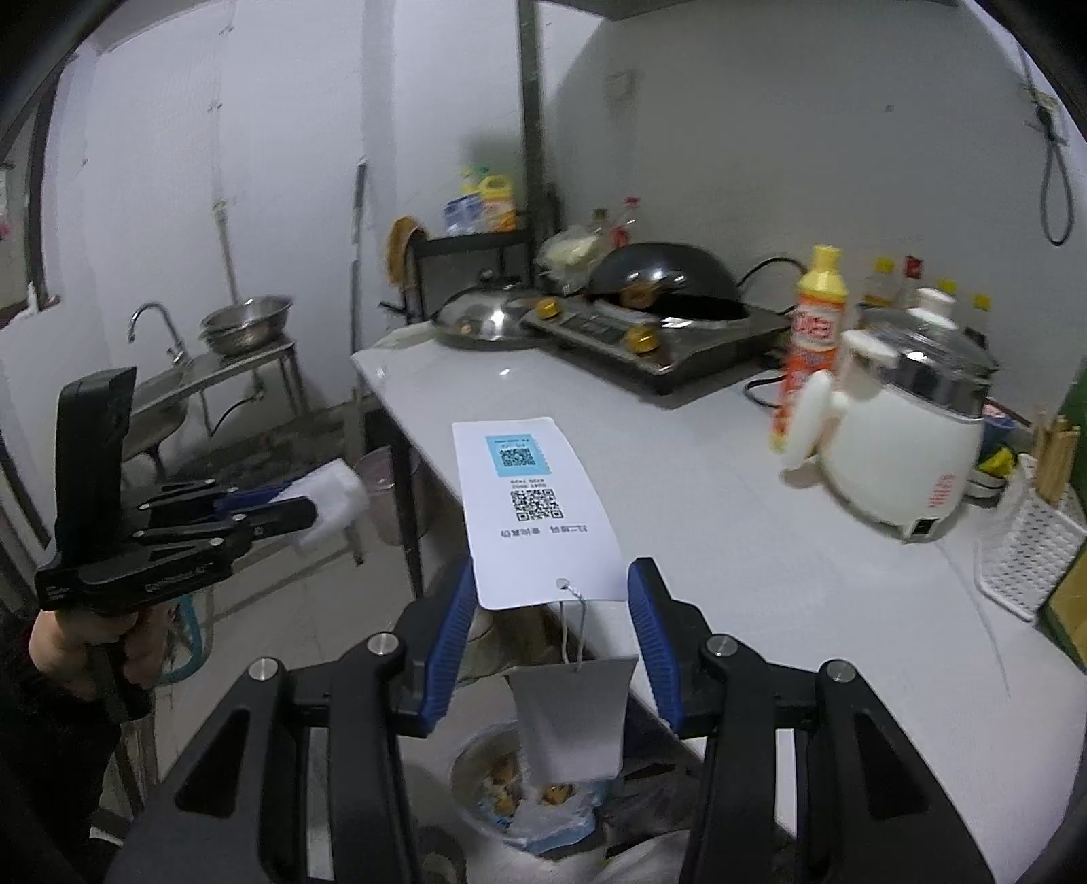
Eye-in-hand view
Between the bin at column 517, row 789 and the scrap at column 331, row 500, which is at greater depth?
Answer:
The bin is further away.
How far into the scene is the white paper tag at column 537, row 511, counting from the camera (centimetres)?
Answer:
It's about 14.0 cm away.
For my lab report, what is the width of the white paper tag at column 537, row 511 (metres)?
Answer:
Somewhere near 0.049 m.
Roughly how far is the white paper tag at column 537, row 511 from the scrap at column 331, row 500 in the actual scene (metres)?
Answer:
That's roughly 0.153 m.
